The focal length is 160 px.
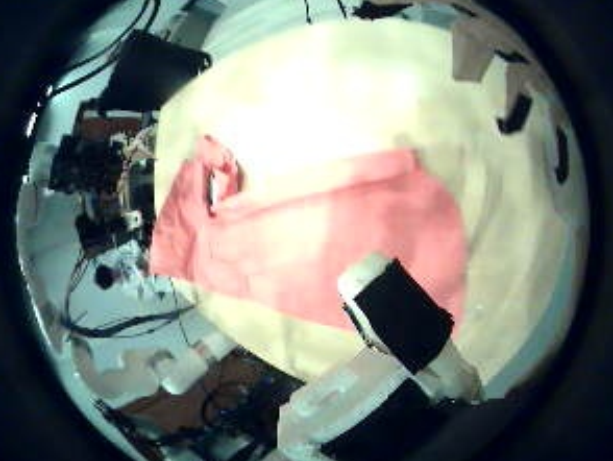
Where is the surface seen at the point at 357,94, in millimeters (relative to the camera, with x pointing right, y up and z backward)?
(63, 160, -144)

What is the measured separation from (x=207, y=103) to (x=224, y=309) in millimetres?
519

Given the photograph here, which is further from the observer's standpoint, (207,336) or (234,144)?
(207,336)

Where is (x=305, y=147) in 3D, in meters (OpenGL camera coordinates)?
(-0.001, 0.107, -0.187)

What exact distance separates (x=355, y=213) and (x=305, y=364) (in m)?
0.349

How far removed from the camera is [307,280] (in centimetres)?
22.0

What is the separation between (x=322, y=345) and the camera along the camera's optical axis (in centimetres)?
25.7

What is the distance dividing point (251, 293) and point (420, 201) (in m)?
0.297

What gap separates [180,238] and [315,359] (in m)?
0.389

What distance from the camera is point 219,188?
22.4cm

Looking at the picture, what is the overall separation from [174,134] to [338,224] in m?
0.535

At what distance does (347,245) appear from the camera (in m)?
0.182

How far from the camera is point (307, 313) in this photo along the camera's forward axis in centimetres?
23.7

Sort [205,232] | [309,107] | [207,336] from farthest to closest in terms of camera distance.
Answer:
[207,336], [205,232], [309,107]

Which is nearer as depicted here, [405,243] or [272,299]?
[405,243]

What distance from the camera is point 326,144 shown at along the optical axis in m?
0.176

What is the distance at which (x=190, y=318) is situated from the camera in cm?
155.8

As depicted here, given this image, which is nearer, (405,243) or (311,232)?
(405,243)

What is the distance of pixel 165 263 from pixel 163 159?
14.77 inches

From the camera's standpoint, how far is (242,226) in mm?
235

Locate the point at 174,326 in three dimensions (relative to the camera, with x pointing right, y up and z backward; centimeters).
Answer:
(-158.2, -120.1, -134.6)

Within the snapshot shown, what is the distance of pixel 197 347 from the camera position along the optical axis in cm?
35.7

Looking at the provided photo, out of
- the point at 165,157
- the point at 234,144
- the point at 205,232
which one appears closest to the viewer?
the point at 234,144
